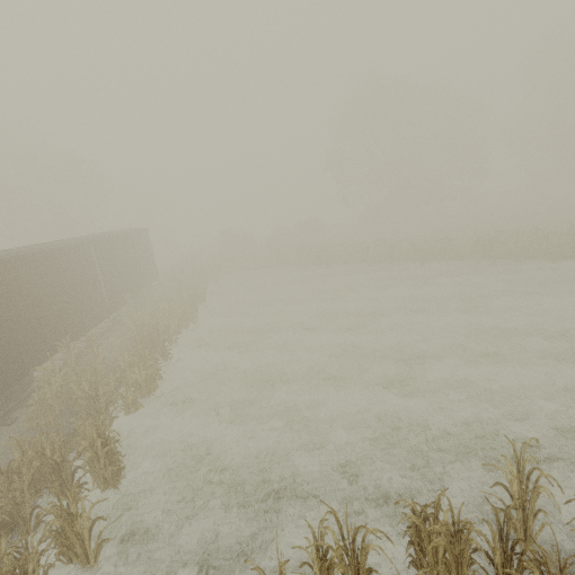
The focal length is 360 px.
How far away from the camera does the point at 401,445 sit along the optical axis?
351 inches

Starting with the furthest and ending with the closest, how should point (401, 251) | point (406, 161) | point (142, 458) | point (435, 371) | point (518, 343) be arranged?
point (406, 161) → point (401, 251) → point (518, 343) → point (435, 371) → point (142, 458)

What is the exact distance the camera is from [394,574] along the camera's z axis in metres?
5.74

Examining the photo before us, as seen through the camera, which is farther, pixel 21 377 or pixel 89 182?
pixel 89 182

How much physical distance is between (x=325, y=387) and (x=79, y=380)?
26.9 feet

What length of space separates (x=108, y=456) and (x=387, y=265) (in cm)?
2346

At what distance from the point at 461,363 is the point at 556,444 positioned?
179 inches

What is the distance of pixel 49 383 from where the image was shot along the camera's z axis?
34.8ft

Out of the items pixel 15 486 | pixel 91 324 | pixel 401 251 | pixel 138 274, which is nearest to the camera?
pixel 15 486

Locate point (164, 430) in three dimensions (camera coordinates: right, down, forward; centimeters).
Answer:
(-385, 445, 1080)

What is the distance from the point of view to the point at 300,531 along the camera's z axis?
6.74 meters

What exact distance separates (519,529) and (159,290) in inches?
1009

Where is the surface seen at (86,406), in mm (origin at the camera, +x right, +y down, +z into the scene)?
(-6013, 3562, 10231)

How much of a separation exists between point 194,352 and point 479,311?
1323 cm

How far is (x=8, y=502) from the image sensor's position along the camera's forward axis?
266 inches

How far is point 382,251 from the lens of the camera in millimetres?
28048

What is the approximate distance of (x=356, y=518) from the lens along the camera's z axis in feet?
22.7

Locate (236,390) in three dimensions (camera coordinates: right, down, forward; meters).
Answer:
(-1.87, 3.74, 12.75)

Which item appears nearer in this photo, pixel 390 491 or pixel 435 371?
pixel 390 491

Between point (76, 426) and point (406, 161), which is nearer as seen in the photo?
point (76, 426)

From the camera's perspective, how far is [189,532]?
700 cm

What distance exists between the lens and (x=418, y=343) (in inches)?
581
